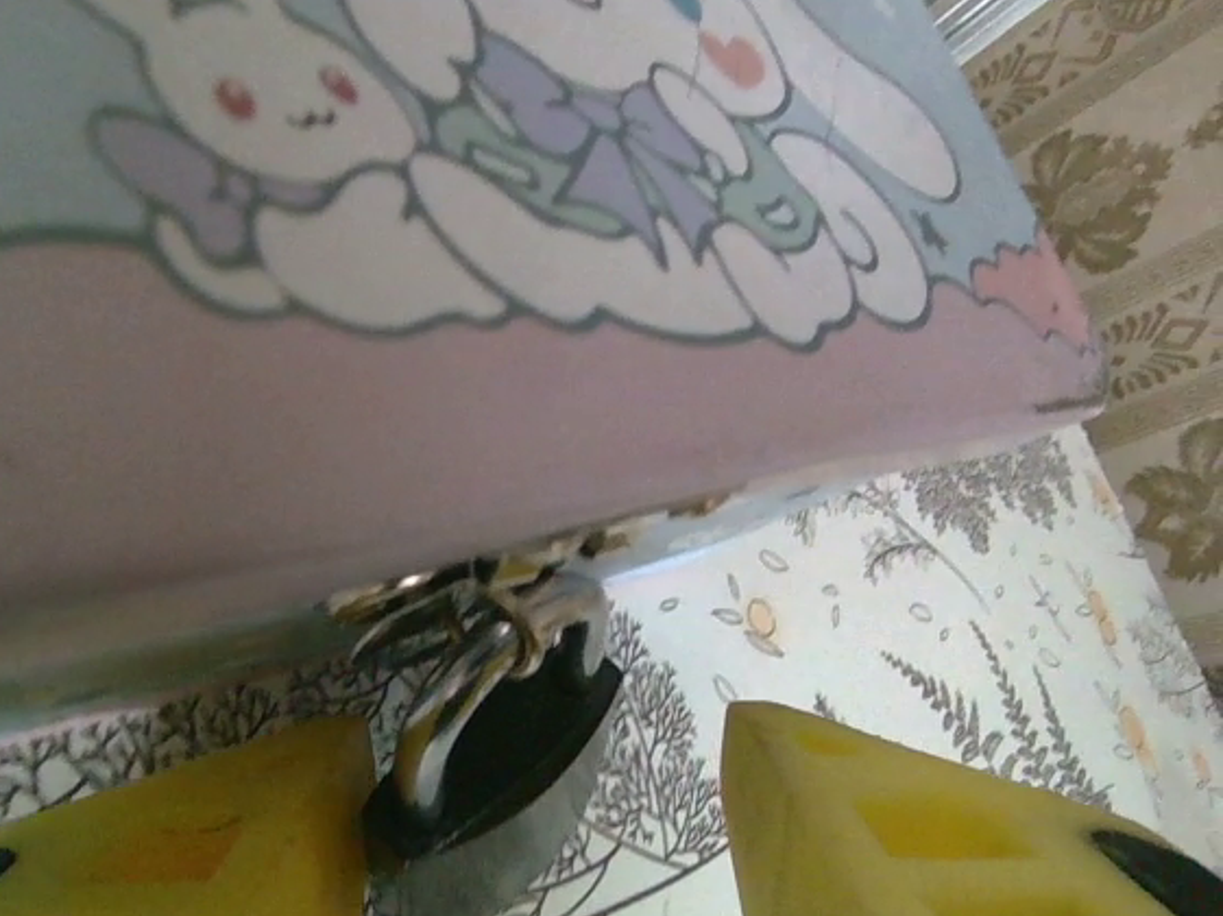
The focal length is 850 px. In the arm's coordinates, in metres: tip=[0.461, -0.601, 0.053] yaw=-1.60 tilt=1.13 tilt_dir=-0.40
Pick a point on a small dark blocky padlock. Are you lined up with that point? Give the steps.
Small dark blocky padlock: at (495, 775)
Going straight down, the gripper lands at: (549, 750)
Error right in the picture ≈ -0.008 m
Error up in the picture ≈ -0.003 m
Picture right, in the arm's axes = (cos(yaw), sin(yaw)) = (cos(-1.60), sin(-1.60)) = (-0.029, -1.000)
Picture up, in the arm's axes = (-sin(yaw), cos(yaw)) = (1.000, -0.029)
Move = error right × picture right + error up × picture up = -0.008 × (-0.029, -1.000) + (-0.003) × (1.000, -0.029) = (-0.003, 0.008) m
Goal = tip + move = (0.461, -0.601) + (-0.003, 0.008) = (0.458, -0.593) m
Length of the move = √((-0.003)² + 0.008²) = 0.009 m
Lined up (within 0.02 m)? 0.009 < 0.02, so yes
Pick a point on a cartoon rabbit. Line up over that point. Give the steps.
Cartoon rabbit: at (282, 107)
Going straight down, the gripper lands at: (549, 750)
Error right in the picture ≈ -0.054 m
Error up in the picture ≈ 0.018 m
Picture right, in the arm's axes = (cos(yaw), sin(yaw)) = (cos(-1.60), sin(-1.60)) = (-0.029, -1.000)
Picture up, in the arm's axes = (-sin(yaw), cos(yaw)) = (1.000, -0.029)
Move = error right × picture right + error up × picture up = -0.054 × (-0.029, -1.000) + 0.018 × (1.000, -0.029) = (0.020, 0.053) m
Goal = tip + move = (0.461, -0.601) + (0.020, 0.053) = (0.481, -0.548) m
Length of the move = √(0.020² + 0.053²) = 0.057 m
Lined up before moving (within 0.02 m)? 0.057 ≥ 0.02, so no
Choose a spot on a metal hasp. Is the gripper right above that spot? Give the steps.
Metal hasp: at (487, 600)
Going straight down, the gripper lands at: (549, 750)
Error right in the picture ≈ -0.021 m
Error up in the picture ≈ 0.007 m
Picture right, in the arm's axes = (cos(yaw), sin(yaw)) = (cos(-1.60), sin(-1.60)) = (-0.029, -1.000)
Picture up, in the arm's axes = (-sin(yaw), cos(yaw)) = (1.000, -0.029)
Move = error right × picture right + error up × picture up = -0.021 × (-0.029, -1.000) + 0.007 × (1.000, -0.029) = (0.008, 0.021) m
Goal = tip + move = (0.461, -0.601) + (0.008, 0.021) = (0.469, -0.580) m
Length of the move = √(0.008² + 0.021²) = 0.022 m
Lined up (within 0.02 m)? 0.022 ≥ 0.02, so no
